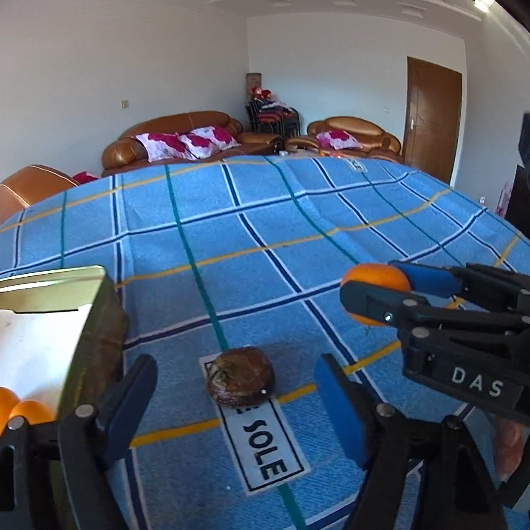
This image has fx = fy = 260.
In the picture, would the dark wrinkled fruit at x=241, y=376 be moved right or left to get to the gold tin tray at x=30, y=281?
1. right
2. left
2
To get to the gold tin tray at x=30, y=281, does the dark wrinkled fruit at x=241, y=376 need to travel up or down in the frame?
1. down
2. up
2
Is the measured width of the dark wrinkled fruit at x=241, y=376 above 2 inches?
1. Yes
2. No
2
